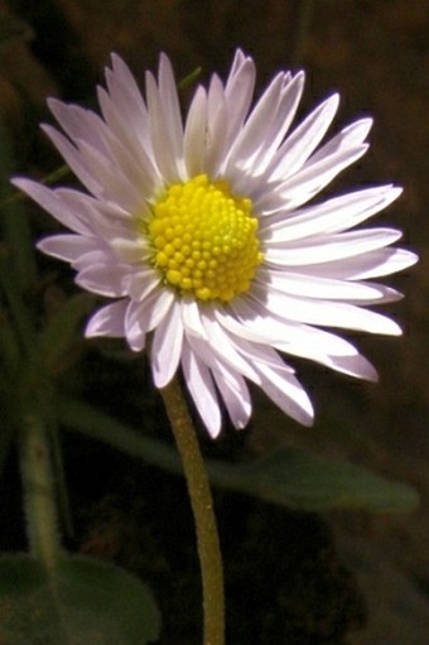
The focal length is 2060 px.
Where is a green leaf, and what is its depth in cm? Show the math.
Position in the image: (256, 475)
Edges: (59, 422), (415, 505)
Span in pixels = √((415 − 59)² + (505 − 422)²) = 366 px
True span ≈ 2.4 cm
Distance from the camera = focal length × true span / span in pixels = 2060 × 2.4 / 366 = 13.5 cm
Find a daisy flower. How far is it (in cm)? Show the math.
Position in the image: (222, 232)
Edges: (52, 100), (374, 376)
Span in pixels = √((374 − 52)² + (376 − 100)²) = 424 px
True span ≈ 2.3 cm
Distance from the camera = focal length × true span / span in pixels = 2060 × 2.3 / 424 = 11.2 cm
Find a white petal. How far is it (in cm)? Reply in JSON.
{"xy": [295, 338], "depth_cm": 10.9}
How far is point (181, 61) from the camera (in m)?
0.165
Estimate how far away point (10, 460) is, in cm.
13.6
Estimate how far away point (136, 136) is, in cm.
10.9
